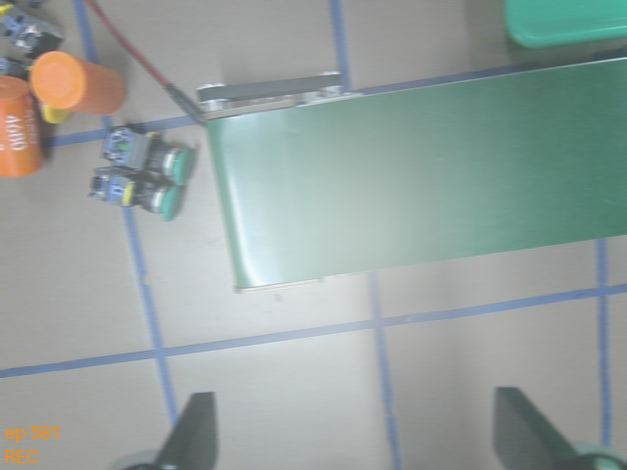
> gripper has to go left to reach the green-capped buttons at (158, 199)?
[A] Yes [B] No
A
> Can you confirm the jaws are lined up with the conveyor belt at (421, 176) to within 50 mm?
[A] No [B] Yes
A
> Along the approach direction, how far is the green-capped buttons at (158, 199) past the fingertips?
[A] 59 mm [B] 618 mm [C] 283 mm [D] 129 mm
C
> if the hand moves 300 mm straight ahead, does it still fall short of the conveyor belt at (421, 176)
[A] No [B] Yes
A
